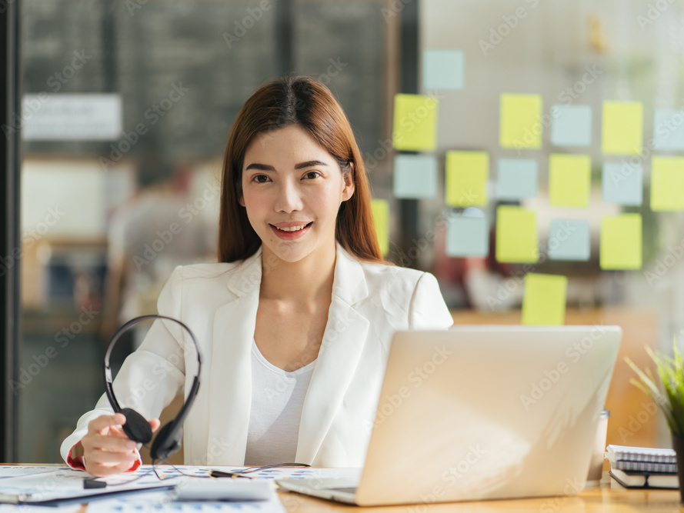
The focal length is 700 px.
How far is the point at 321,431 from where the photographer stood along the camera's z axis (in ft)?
4.67

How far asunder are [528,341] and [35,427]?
8.35 ft

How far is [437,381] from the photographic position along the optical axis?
926 millimetres

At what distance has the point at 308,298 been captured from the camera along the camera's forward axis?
65.3 inches

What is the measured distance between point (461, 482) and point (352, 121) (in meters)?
2.11

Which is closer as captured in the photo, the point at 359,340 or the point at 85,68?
the point at 359,340

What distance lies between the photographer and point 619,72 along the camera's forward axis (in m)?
2.84

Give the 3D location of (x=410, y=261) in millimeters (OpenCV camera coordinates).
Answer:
(281, 22, 2856)

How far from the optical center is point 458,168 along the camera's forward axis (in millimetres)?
2812

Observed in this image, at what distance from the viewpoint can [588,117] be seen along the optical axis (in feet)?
9.22

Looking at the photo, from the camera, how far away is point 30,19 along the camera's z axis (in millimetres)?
2879

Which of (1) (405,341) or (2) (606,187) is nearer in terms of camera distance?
(1) (405,341)

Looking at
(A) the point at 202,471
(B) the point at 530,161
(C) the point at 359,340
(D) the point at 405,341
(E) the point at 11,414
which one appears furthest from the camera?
(B) the point at 530,161

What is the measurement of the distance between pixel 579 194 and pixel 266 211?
1716mm

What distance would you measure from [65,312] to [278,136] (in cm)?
175

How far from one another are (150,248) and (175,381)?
145 centimetres

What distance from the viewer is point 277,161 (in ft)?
4.93

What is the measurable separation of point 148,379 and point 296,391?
314 mm

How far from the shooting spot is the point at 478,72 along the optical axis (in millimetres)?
2838

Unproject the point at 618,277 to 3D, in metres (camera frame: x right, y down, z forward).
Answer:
(1.13, 0.09, 2.84)

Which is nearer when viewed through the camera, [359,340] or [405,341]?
[405,341]

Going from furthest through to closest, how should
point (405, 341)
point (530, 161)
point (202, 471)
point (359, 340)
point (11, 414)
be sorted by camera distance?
point (530, 161)
point (11, 414)
point (359, 340)
point (202, 471)
point (405, 341)

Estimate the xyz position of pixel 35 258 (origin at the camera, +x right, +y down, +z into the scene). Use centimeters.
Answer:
(-125, 1, 285)
